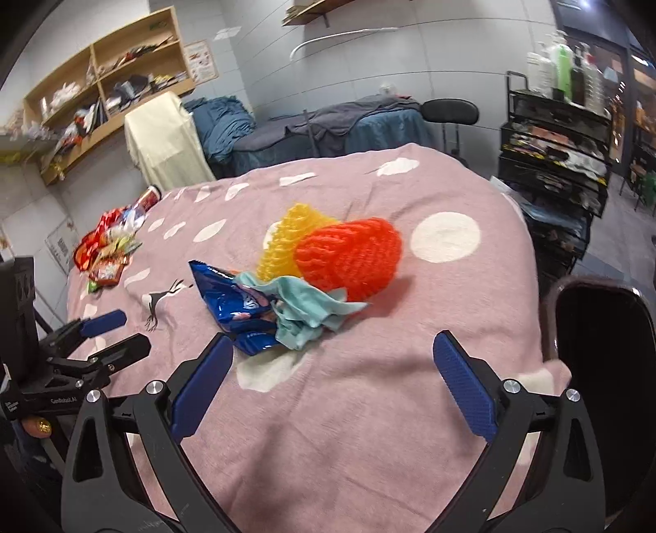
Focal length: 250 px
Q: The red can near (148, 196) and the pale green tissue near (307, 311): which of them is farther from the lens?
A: The red can
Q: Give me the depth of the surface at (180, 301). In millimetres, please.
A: 240mm
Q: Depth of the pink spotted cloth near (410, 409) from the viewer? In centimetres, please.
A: 11.5cm
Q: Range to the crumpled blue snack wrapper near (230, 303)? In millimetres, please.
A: 203mm
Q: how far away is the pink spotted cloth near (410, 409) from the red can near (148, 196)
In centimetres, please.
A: 113.4cm
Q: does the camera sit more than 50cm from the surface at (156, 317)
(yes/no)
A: No
